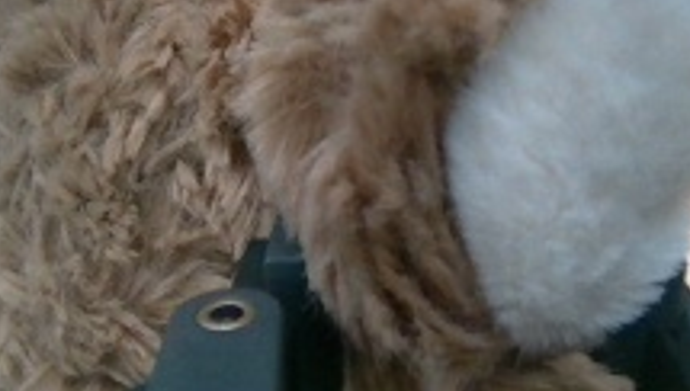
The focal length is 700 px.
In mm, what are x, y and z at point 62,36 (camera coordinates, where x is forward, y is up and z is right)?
(109, 25, -43)

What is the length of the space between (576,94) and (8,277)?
9.1 cm

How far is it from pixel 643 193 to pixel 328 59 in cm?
3.3

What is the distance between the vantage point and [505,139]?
65 millimetres

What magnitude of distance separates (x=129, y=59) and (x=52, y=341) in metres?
0.044

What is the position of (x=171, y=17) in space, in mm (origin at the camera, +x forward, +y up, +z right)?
(103, 26, -25)

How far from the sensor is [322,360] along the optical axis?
8.1 cm

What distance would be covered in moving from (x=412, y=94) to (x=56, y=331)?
7.0 centimetres

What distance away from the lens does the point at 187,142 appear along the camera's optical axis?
0.101m

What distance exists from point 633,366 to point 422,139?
0.118 feet

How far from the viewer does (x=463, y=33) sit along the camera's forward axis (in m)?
0.062

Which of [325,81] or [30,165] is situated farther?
[30,165]

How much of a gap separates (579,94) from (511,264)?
19 mm

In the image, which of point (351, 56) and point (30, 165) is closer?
point (351, 56)

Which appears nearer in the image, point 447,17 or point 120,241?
point 447,17

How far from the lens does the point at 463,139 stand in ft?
0.220

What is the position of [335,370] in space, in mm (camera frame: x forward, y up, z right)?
(82, -20, -1)

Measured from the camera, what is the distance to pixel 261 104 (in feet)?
0.253

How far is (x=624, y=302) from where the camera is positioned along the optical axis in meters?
0.071

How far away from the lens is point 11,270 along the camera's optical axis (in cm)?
11.1

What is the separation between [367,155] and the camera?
7.0 centimetres
